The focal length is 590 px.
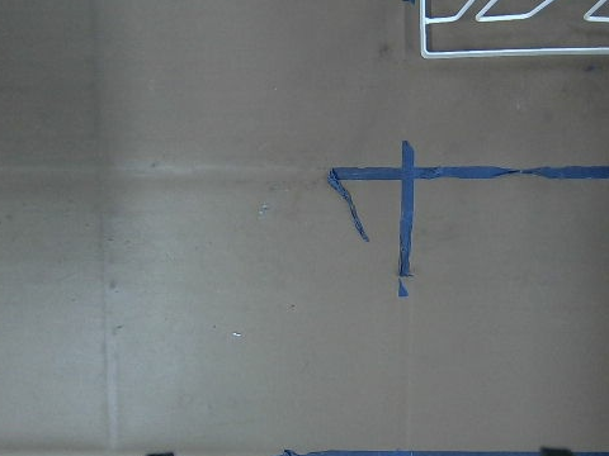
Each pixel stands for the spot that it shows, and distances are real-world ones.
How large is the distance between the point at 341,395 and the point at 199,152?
9.27 inches

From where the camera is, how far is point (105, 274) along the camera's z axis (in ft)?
1.621

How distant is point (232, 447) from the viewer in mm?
500

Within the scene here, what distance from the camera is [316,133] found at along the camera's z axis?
18.98 inches

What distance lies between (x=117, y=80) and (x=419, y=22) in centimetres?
24.7

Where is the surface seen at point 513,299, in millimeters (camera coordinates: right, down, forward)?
(173, 59, 485)

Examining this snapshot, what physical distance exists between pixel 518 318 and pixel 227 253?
0.247 meters

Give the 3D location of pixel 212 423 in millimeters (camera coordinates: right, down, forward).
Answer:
(-79, 168, 500)

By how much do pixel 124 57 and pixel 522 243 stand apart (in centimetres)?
35.6

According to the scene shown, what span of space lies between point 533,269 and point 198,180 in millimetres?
285

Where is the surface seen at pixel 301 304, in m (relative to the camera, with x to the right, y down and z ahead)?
(-0.003, 0.064, 0.491)

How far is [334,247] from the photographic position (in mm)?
487

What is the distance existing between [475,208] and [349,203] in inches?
4.04

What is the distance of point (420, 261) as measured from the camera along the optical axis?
1.594 ft

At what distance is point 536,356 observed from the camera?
488 mm

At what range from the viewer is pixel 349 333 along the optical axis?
0.491m

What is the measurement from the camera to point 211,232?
0.489m

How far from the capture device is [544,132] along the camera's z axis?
0.477 m
